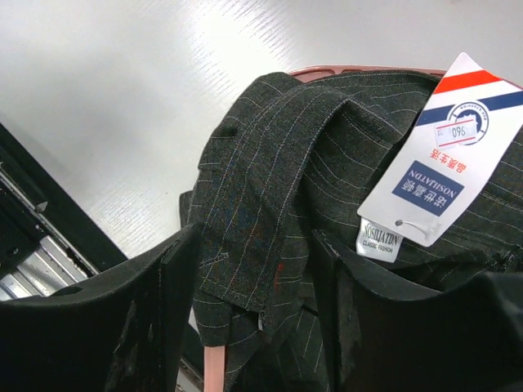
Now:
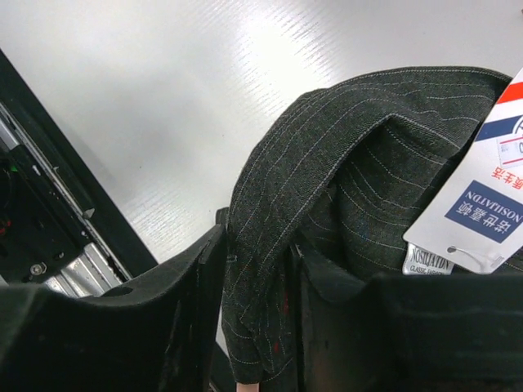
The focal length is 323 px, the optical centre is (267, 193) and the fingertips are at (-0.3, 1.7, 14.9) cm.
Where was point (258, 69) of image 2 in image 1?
[203, 49]
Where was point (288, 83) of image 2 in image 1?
[234, 63]
